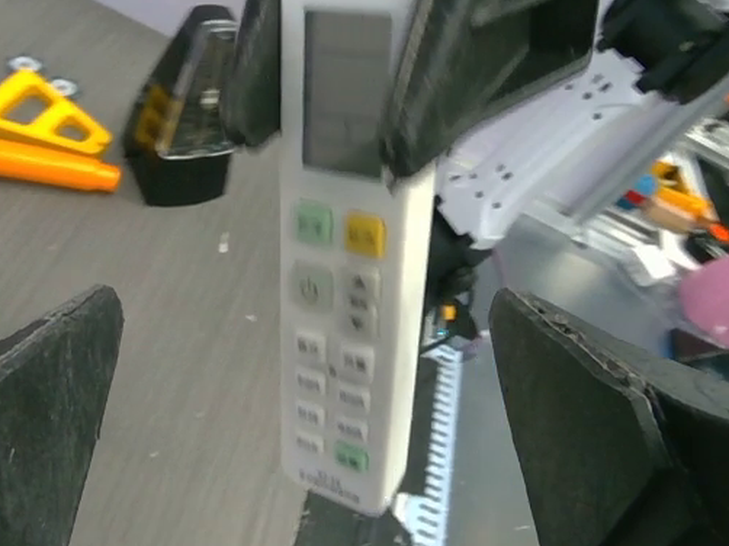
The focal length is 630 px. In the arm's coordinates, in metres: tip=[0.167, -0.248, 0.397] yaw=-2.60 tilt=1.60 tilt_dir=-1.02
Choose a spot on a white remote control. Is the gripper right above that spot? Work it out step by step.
White remote control: at (355, 224)
Going straight down, the gripper lands at: (313, 296)
Gap right in the picture ≈ 0.006 m
Gap up in the picture ≈ 0.013 m
Picture right, in the arm's axes = (cos(yaw), sin(yaw)) = (cos(-2.60), sin(-2.60)) = (-0.857, -0.516)
Picture up, in the arm's axes = (-sin(yaw), cos(yaw)) = (0.516, -0.857)
Move = gap right × picture right + gap up × picture up = 0.006 × (-0.857, -0.516) + 0.013 × (0.516, -0.857) = (0.002, -0.014) m
New position = tip + move = (0.167, -0.248) + (0.002, -0.014) = (0.169, -0.262) m
Distance to move = √(0.002² + (-0.014)²) = 0.014 m
Lined up (within 0.02 m)? 0.014 < 0.02, so yes
